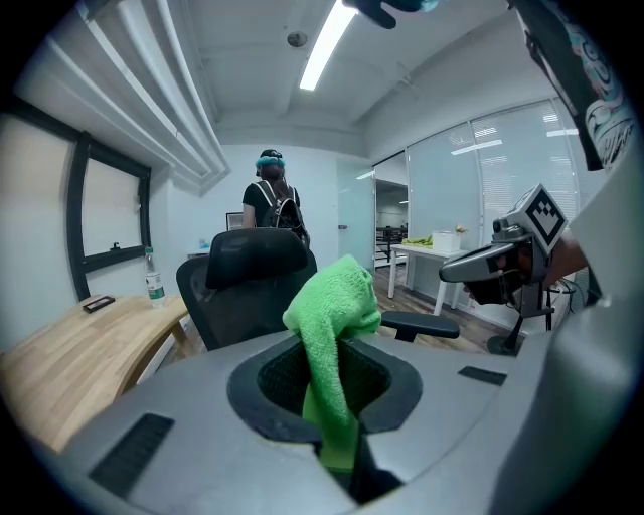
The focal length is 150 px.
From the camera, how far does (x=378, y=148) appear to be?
2707 mm

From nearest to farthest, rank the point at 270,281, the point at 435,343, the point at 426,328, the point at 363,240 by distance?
the point at 426,328 → the point at 270,281 → the point at 435,343 → the point at 363,240

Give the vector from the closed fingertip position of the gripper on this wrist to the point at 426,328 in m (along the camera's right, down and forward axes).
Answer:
(0.295, 0.158, 0.249)

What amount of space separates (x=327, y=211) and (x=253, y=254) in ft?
8.27

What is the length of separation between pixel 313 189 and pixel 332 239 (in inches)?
40.51

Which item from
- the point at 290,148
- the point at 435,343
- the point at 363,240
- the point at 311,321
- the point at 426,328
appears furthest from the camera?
the point at 363,240

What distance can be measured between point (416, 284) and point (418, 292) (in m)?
0.14

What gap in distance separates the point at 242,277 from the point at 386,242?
3.63 metres

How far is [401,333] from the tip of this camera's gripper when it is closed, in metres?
0.42

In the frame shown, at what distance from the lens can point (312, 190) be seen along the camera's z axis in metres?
2.68

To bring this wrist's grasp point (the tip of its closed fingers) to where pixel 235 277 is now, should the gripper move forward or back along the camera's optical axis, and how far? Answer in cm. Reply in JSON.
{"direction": "forward", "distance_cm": 35.8}

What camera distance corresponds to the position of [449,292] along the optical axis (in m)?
1.70

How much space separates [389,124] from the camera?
2.27m

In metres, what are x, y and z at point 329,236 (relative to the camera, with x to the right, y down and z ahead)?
(0.175, -0.353, 2.935)

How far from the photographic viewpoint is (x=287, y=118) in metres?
2.30

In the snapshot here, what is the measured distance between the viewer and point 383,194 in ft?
11.13

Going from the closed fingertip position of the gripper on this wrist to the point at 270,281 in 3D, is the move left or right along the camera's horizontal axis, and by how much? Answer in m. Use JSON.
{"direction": "left", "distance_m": 0.196}

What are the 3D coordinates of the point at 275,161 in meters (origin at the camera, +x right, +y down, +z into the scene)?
(-0.314, -0.650, 0.933)

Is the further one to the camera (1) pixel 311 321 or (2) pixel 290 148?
(2) pixel 290 148

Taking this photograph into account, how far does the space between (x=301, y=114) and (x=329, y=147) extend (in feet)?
2.99

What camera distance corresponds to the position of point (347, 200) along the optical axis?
9.711 ft

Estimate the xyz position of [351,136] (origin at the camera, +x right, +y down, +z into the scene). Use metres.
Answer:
(0.681, -2.603, 2.790)

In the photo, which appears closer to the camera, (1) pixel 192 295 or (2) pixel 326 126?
(1) pixel 192 295

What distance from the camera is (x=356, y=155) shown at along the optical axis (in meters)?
2.90

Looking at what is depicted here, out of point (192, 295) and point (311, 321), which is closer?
point (311, 321)

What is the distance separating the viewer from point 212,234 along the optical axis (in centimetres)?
221.1

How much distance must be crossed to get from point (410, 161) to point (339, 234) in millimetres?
1860
